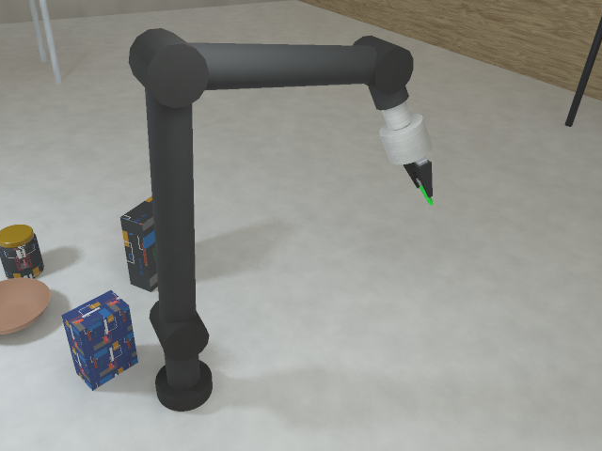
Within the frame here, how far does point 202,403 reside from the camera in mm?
950

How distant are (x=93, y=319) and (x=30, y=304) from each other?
1.074ft

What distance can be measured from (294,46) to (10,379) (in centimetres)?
79.5

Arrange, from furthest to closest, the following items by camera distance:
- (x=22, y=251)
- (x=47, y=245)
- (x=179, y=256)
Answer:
1. (x=47, y=245)
2. (x=22, y=251)
3. (x=179, y=256)

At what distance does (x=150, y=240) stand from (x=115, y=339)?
26.2 cm

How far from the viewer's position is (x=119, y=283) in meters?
1.23

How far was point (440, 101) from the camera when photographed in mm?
2399

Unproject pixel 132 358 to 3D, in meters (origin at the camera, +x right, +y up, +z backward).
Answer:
(-0.326, -0.257, -1.010)

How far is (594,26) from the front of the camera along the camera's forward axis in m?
2.43

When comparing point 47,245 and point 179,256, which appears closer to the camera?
point 179,256

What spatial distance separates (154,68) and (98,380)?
0.62m

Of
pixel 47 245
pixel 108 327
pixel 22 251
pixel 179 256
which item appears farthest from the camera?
pixel 47 245

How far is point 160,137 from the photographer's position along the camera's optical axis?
2.244ft

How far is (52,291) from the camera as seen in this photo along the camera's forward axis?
118.7cm

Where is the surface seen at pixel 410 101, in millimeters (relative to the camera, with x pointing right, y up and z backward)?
(483, 552, -2383)

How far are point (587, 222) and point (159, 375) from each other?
4.172ft

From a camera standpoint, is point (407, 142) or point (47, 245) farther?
point (47, 245)

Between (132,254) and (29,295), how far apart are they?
24.5 centimetres

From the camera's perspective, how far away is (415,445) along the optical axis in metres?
0.91

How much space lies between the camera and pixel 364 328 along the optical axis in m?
1.15

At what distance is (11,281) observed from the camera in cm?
115.0

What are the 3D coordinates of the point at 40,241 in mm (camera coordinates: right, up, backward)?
(-676, -43, -1347)
